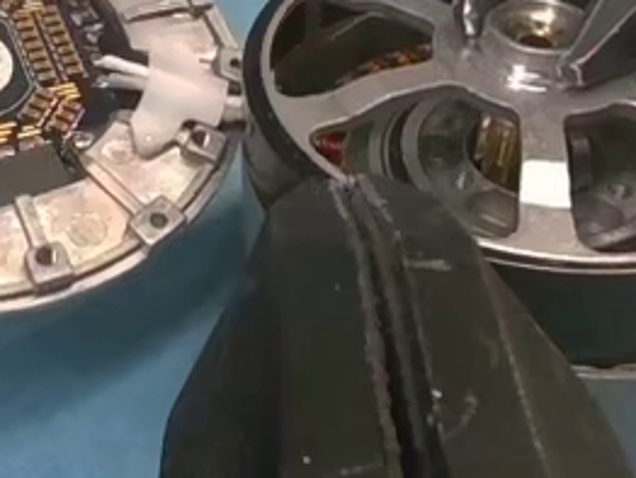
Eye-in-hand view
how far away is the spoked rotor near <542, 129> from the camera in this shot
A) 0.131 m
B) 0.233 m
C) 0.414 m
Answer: A) 0.131 m
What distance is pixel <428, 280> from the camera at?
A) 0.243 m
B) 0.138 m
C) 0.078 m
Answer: C) 0.078 m
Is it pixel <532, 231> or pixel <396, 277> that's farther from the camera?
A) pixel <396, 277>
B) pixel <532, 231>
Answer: B) pixel <532, 231>
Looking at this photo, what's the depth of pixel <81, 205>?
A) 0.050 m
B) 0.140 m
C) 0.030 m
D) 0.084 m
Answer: B) 0.140 m
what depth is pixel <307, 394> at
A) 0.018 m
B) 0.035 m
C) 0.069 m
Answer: C) 0.069 m
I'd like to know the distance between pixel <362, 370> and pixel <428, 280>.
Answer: 0.011 m.
